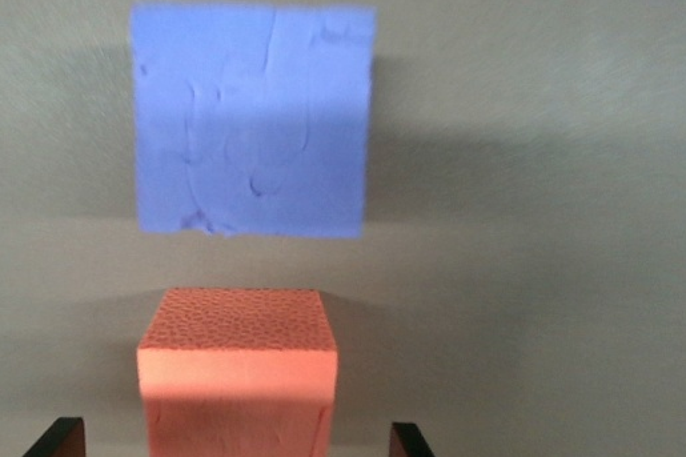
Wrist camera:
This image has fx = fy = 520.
Prompt: Gust hitting the orange block seen at <237, 364> on its outward-facing side: would it move left or right in the photo?
Response: right

Prompt: If the camera had to face away from the orange block seen at <237, 364>, which way would it rotate, left or right?
Response: right

Prompt: If each object's y is its pixel distance from the top edge of the image, which is nearer zero, the purple block seen at <253, 93> or the orange block seen at <237, 364>?
Response: the purple block

